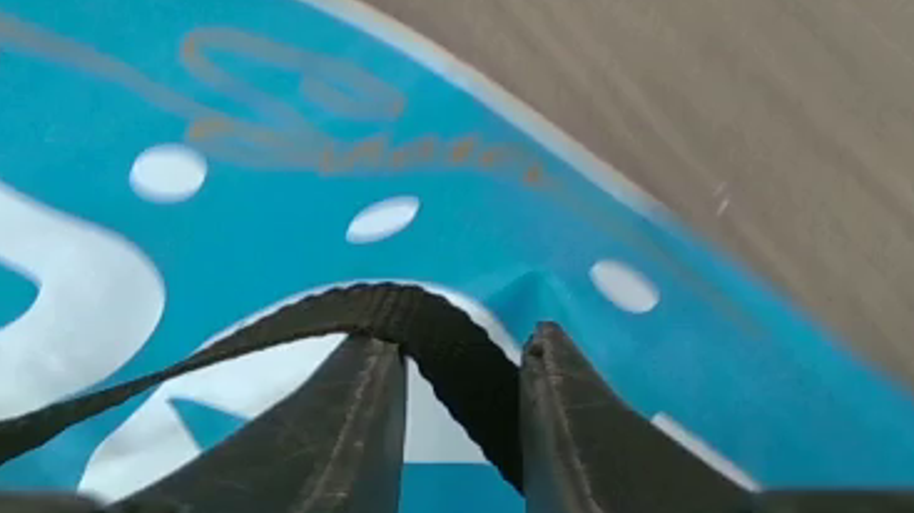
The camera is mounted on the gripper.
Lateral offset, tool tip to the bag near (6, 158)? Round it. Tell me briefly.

Around 7 in to the left.

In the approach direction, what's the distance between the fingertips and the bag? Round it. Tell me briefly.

I'd say 6 in.

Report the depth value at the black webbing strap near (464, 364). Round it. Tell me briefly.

That's 6 in.

